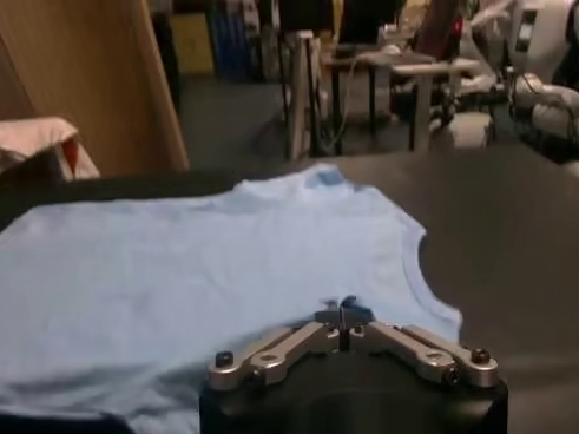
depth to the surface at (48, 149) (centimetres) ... 125
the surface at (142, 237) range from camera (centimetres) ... 52
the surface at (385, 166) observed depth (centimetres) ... 65
